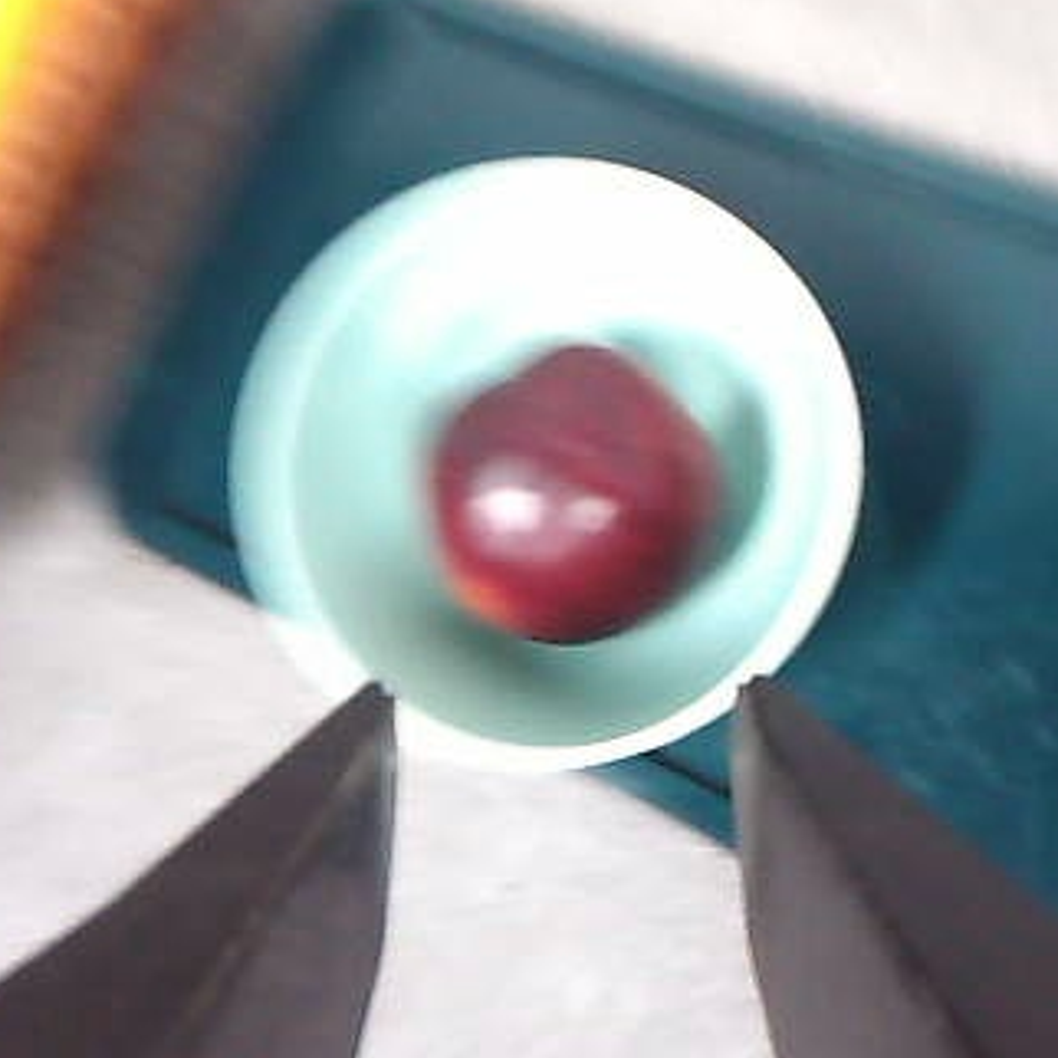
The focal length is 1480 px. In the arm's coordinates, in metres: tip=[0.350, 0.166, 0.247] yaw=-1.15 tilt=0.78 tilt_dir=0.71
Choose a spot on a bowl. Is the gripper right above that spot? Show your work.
Bowl: at (343, 356)
Spot straight below the gripper: (827, 868)
Error right in the image ≈ -0.091 m
Error up in the image ≈ 0.101 m
Image right, in the arm's axes = (cos(yaw), sin(yaw)) = (cos(-1.15), sin(-1.15)) = (0.408, -0.913)
Image up, in the arm's axes = (-sin(yaw), cos(yaw)) = (0.913, 0.408)
Move = error right * image right + error up * image up = -0.091 * (0.408, -0.913) + 0.101 * (0.913, 0.408) = (0.055, 0.124) m
Goal = tip + move = (0.350, 0.166) + (0.055, 0.124) = (0.405, 0.290) m
Distance to move = sqrt(0.055^2 + 0.124^2) = 0.136 m
Lined up (within 0.02 m)? 0.136 >= 0.02, so no
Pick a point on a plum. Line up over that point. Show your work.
Plum: at (573, 494)
Spot straight below the gripper: (827, 868)
Error right in the image ≈ -0.038 m
Error up in the image ≈ 0.064 m
Image right, in the arm's axes = (cos(yaw), sin(yaw)) = (cos(-1.15), sin(-1.15)) = (0.408, -0.913)
Image up, in the arm's axes = (-sin(yaw), cos(yaw)) = (0.913, 0.408)
Move = error right * image right + error up * image up = -0.038 * (0.408, -0.913) + 0.064 * (0.913, 0.408) = (0.043, 0.061) m
Goal = tip + move = (0.350, 0.166) + (0.043, 0.061) = (0.393, 0.227) m
Distance to move = sqrt(0.043^2 + 0.061^2) = 0.075 m
Lined up before the move (within 0.02 m)? 0.075 >= 0.02, so no
